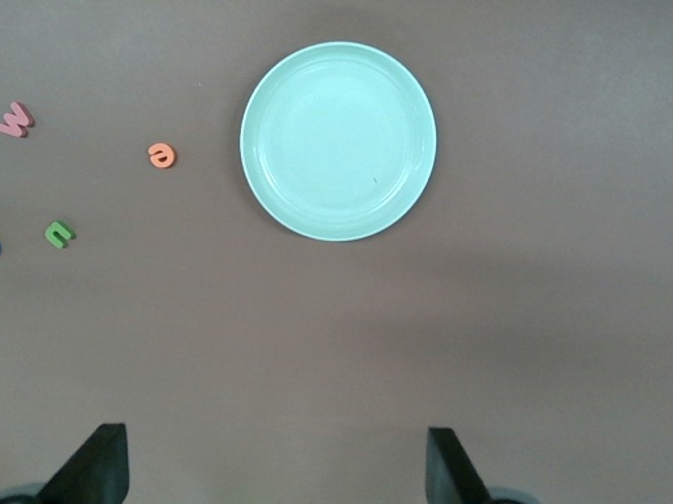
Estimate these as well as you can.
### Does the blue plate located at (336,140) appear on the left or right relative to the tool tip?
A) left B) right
B

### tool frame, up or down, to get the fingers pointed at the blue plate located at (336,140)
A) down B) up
B

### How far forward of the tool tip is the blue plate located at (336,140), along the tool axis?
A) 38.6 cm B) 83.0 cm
A

